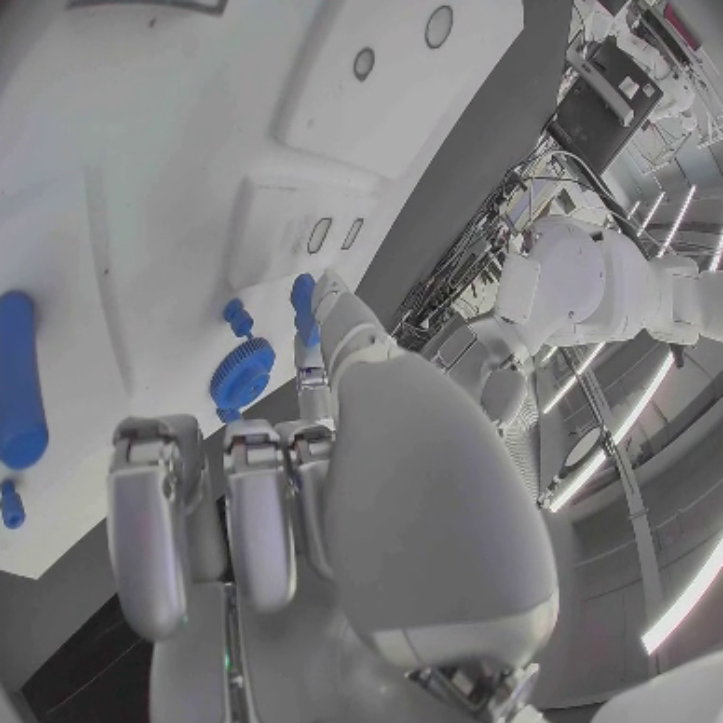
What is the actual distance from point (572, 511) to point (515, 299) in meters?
3.668

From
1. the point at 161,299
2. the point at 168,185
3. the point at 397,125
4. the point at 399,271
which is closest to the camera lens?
the point at 168,185

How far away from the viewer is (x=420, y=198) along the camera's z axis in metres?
0.250

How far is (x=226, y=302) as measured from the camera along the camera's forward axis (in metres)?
0.140

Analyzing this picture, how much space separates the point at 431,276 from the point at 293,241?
496 mm

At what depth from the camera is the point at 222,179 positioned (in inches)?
3.48

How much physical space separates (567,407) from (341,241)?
515.7 cm

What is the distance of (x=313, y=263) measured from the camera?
176 millimetres

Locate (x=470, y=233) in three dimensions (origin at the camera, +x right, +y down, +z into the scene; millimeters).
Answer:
(253, -245, 537)

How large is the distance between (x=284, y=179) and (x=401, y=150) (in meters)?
0.089

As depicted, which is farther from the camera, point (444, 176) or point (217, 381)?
point (444, 176)

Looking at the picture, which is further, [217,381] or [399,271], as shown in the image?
[399,271]

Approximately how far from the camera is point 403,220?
0.263 m

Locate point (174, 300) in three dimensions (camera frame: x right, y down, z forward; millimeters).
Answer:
(-93, -26, 105)

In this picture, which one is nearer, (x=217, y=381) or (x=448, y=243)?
(x=217, y=381)

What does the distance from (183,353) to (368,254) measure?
18.5 cm

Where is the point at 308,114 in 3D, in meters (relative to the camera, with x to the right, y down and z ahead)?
(-0.023, -0.085, 0.089)

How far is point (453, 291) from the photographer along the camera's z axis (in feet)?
2.194

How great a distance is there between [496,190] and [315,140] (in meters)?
0.547

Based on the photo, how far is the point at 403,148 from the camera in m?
0.150

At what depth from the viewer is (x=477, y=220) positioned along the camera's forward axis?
521 mm

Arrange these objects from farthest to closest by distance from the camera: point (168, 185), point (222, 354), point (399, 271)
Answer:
point (399, 271) > point (222, 354) > point (168, 185)

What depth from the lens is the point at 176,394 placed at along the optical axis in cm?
14.7
